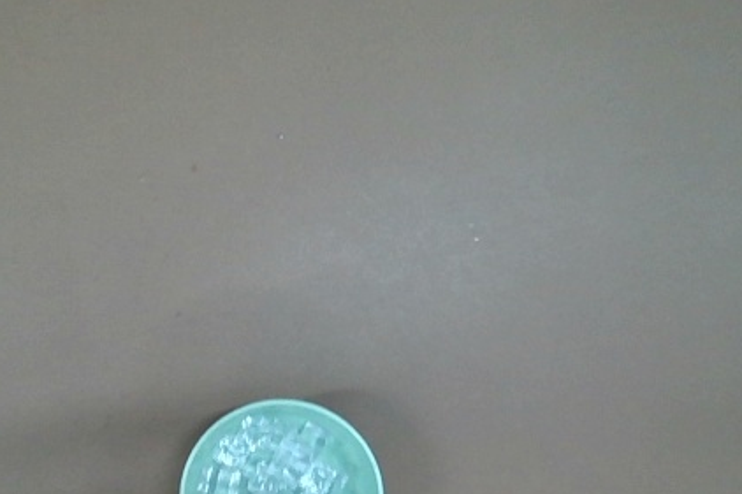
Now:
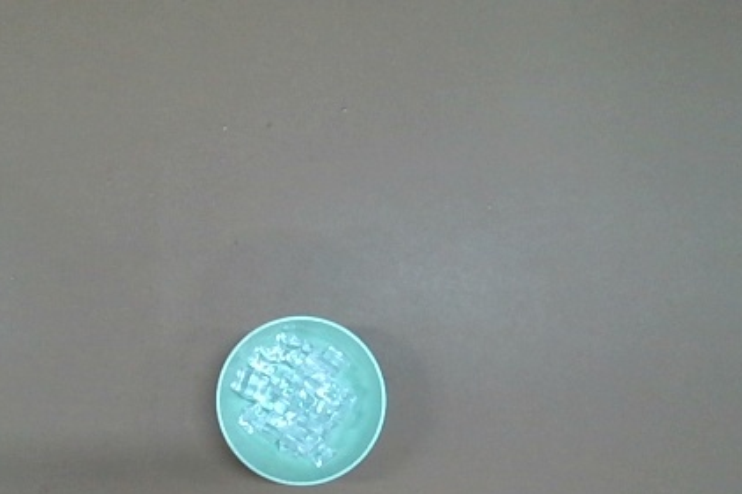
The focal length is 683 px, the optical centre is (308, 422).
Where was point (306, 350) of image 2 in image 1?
[280, 433]
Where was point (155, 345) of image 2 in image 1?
[102, 448]
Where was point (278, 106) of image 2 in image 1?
[200, 144]
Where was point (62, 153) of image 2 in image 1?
out of view
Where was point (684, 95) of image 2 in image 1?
[686, 58]
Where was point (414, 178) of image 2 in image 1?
[376, 206]
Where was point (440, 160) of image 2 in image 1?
[404, 180]
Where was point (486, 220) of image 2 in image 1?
[468, 243]
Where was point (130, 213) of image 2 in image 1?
[46, 299]
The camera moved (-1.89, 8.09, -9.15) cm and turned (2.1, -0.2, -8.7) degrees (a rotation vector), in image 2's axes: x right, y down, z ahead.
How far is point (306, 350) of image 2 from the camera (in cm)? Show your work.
In image 1: (280, 433)
Lens distortion: small
Corrected for the turn = (280, 433) rotated by (-2.1, 0.2, 8.7) degrees = (279, 454)
Disparity in y = 454 - 350 = 104 px
Pixels from centre = 454 - 422 = 32 px
Depth = (focal length · move down - pixels from centre · move ahead) / disparity = (683 · 8.09 - 32 · (-9.15)) / 104 = (5525.47 - (-292.8)) / 104 = 5818.27 / 104 = 55.9 cm
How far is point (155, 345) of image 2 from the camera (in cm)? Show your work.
In image 1: (102, 448)
Lens distortion: small
Corrected for the turn = (102, 448) rotated by (-2.1, 0.2, 8.7) degrees = (101, 442)
Disparity in y = 442 - 345 = 97 px
Pixels from centre = 442 - 422 = 20 px
Depth = (focal length · move down - pixels from centre · move ahead) / disparity = (683 · 8.09 - 20 · (-9.15)) / 97 = (5525.47 - (-183)) / 97 = 5708.47 / 97 = 58.9 cm
